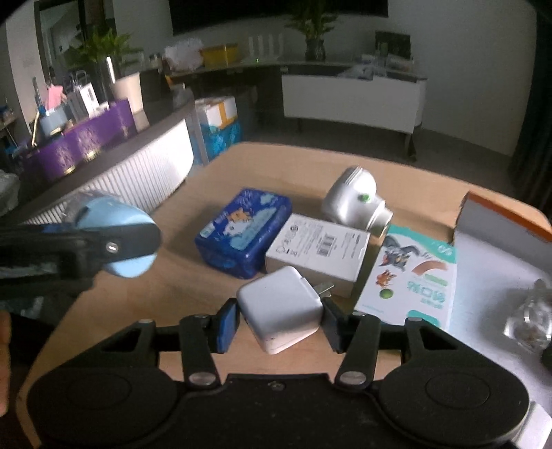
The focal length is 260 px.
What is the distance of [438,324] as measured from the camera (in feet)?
0.449

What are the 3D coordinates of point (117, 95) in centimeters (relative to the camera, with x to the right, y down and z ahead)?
(-39.4, -36.1, 46.4)

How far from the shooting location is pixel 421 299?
15.2cm

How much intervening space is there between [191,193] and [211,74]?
1.173 m

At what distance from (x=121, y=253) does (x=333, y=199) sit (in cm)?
17.4

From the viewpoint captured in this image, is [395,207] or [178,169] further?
[178,169]

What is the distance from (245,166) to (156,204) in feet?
0.986

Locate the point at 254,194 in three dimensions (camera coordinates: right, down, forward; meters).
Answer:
(-0.023, -0.047, 0.247)

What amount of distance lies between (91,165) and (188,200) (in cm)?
21.9

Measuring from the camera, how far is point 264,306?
0.123 m

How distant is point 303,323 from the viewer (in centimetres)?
11.7

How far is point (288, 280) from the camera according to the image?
0.131m

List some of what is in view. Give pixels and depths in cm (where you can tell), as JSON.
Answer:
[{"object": "open orange-edged box", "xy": [500, 221]}, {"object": "white charger cube", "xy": [280, 309], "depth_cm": 12.1}, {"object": "white carton", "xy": [319, 249], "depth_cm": 19.9}, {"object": "silver-white gadget", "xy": [355, 202], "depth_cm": 21.6}, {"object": "blue tin", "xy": [243, 231], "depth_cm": 21.1}, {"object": "green cartoon box", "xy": [412, 273], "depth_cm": 16.8}]

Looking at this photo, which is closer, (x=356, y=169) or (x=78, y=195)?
(x=78, y=195)

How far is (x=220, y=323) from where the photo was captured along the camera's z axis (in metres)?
0.099

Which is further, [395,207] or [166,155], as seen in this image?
[166,155]

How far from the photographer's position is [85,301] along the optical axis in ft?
0.665

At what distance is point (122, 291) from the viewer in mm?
211
